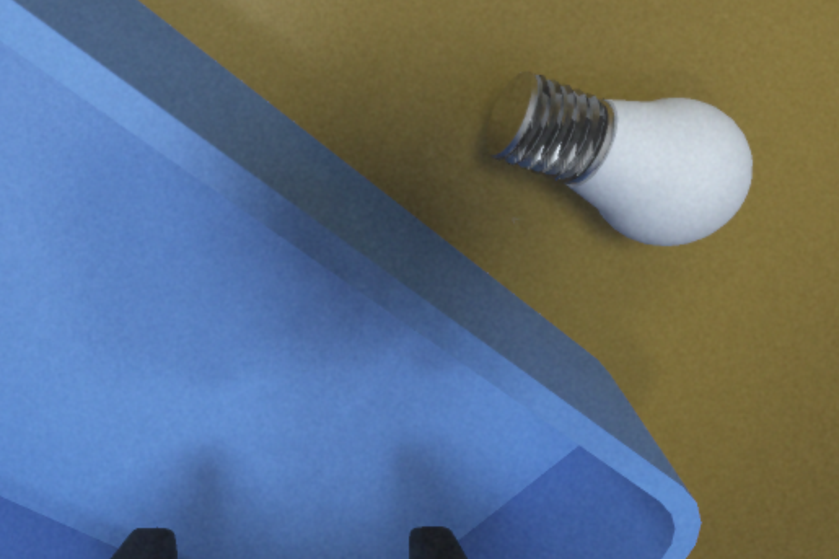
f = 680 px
tool tip to the tray @ (157, 334) along axis: 42 mm
planar fingertip move to the tray @ (157, 334): left 33 mm / up 20 mm
gripper tip distance to the bulb @ (628, 155): 92 mm
move to pixel (830, 367) in tool frame: right 137 mm / up 1 mm / forward 60 mm
